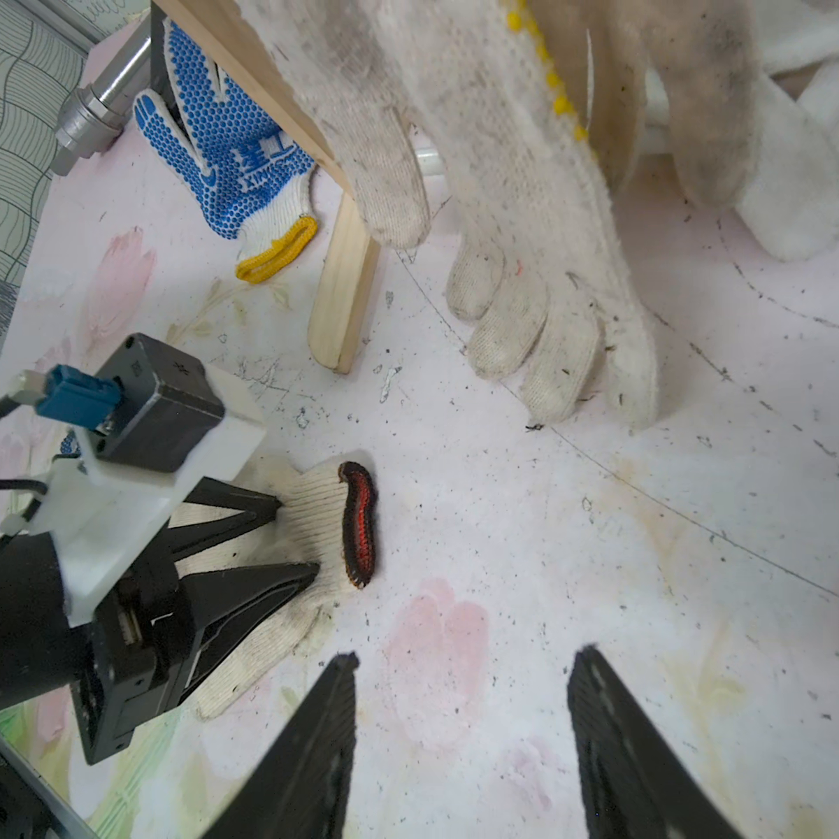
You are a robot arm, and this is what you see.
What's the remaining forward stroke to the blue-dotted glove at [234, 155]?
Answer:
12.3 inches
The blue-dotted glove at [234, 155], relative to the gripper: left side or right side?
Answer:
left
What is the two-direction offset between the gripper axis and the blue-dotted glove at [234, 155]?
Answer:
6.4 inches to the left; 3.5 inches up
